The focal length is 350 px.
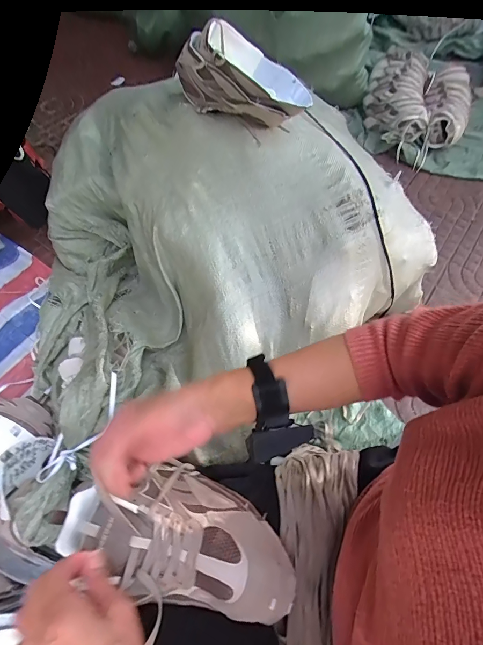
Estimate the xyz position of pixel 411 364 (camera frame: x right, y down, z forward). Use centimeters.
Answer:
(15.6, 3.8, 32.1)

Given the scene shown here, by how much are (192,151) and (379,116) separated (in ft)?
2.770

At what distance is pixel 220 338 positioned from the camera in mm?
598

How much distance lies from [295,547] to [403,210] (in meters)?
0.652

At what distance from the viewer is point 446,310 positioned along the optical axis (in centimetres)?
31.1

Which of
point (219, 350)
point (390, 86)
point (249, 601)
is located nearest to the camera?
point (249, 601)

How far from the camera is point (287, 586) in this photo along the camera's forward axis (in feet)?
1.173

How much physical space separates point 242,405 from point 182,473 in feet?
0.569

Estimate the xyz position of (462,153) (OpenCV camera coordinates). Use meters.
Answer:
(0.771, -0.588, 1.218)

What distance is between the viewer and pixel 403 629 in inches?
8.36

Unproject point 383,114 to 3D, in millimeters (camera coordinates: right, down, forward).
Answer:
(473, -688, 1157)

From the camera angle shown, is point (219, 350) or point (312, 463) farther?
point (219, 350)

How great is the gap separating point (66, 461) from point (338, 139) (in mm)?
819

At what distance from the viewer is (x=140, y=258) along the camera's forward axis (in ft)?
2.494

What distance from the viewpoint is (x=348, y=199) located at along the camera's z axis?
2.173 feet

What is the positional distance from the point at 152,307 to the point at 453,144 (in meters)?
1.185

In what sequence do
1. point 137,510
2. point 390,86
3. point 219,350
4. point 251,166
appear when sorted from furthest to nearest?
point 390,86
point 251,166
point 219,350
point 137,510

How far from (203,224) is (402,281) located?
440 millimetres

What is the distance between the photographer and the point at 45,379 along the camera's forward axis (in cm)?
81.2

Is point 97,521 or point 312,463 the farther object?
point 312,463

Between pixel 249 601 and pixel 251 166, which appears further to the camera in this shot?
pixel 251 166

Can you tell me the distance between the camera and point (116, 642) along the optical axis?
263 mm

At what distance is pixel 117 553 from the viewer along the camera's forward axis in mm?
368
